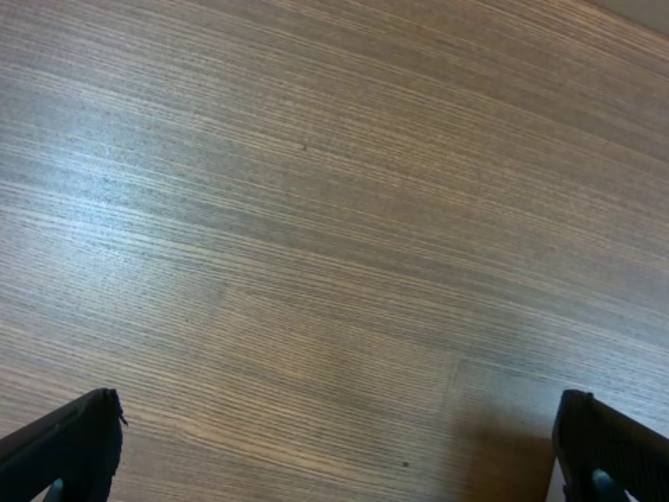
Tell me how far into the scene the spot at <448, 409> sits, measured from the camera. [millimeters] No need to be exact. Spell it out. three hundred five millimetres
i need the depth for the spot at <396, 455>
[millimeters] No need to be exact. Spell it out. two hundred ninety-eight millimetres
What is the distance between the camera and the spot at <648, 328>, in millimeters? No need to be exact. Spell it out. three hundred twenty-seven millimetres
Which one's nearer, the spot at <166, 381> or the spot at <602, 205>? the spot at <166, 381>
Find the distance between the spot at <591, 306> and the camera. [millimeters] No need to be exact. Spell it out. three hundred twenty-three millimetres
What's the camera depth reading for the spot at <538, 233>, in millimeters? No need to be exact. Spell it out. three hundred twenty-one millimetres
